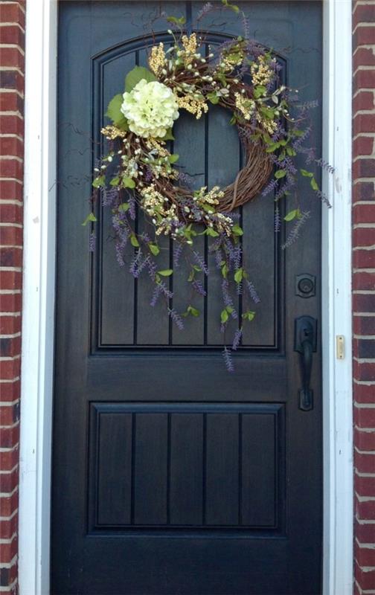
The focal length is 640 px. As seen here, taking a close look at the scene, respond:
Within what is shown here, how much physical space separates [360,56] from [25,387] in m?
1.78

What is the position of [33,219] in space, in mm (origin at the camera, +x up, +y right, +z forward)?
(306, -598, 2508)

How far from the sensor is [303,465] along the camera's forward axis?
2641 millimetres

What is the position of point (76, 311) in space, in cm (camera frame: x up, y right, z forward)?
(-6, -46, 267)

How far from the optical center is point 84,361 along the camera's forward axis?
2660mm

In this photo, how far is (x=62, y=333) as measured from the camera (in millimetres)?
2670

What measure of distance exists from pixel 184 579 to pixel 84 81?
6.90 ft

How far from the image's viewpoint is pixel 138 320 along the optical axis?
8.75 ft

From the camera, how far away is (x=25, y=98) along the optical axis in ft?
8.23

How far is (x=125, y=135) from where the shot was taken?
8.38ft

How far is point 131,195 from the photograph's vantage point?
8.48 ft

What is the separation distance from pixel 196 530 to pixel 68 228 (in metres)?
1.36

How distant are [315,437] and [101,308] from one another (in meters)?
1.03

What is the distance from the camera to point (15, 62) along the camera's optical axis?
7.97 feet

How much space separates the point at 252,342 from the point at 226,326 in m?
0.13

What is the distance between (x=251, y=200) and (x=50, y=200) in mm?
813

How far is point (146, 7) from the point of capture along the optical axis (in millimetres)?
2686

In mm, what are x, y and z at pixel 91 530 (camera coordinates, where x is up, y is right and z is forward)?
(-963, -398, 2660)
